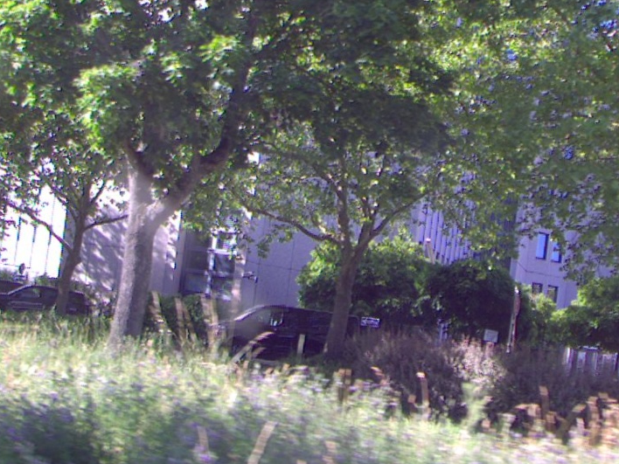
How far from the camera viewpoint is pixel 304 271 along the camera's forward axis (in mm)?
39577

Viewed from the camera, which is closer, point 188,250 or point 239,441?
point 239,441

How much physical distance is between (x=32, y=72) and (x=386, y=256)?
67.0ft

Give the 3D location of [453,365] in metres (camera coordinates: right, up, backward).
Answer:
(2.91, -2.60, -17.12)

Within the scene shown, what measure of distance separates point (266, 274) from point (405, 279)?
10357mm

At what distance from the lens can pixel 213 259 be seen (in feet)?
146

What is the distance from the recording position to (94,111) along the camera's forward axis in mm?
10969

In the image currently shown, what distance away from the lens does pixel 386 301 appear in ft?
117

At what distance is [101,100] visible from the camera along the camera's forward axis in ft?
34.9

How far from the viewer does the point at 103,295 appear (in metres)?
47.0

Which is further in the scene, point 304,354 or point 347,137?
point 304,354

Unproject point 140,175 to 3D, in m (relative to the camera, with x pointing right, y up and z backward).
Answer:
(-2.85, 0.90, -14.92)

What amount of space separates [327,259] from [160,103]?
81.9 ft

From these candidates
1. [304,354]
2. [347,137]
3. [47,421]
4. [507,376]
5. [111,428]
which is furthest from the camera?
[304,354]

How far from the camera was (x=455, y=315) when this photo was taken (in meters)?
33.2

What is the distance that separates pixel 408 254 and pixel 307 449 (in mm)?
32983

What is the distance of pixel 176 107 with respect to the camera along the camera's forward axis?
11.7 meters

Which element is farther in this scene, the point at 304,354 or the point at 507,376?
the point at 304,354

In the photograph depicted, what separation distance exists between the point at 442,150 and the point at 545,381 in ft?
15.7

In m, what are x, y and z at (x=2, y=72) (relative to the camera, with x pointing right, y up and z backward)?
(-3.87, 1.91, -11.33)

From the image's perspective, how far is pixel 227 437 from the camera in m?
4.64

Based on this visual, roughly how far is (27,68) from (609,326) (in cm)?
2357

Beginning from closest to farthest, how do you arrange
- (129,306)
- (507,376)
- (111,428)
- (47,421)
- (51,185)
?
(47,421) < (111,428) < (129,306) < (507,376) < (51,185)
